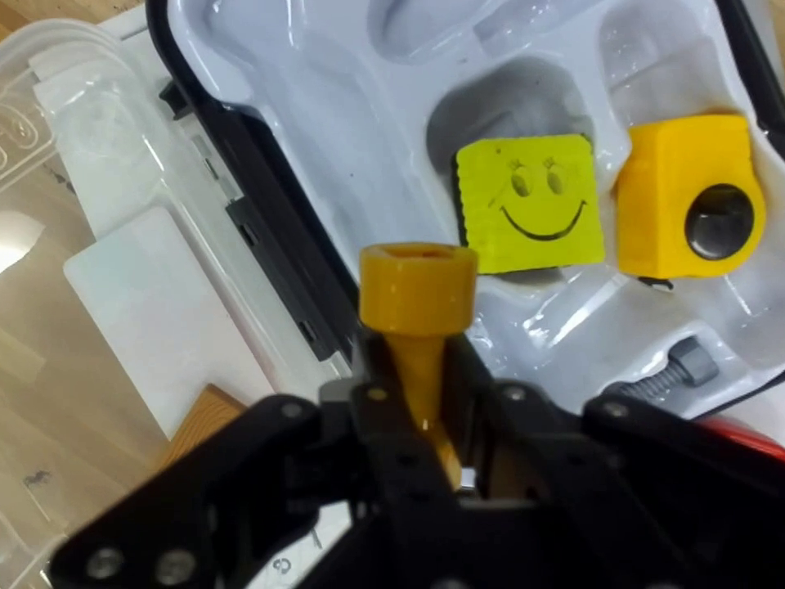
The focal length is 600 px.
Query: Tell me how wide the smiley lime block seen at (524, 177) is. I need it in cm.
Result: roughly 5.1cm
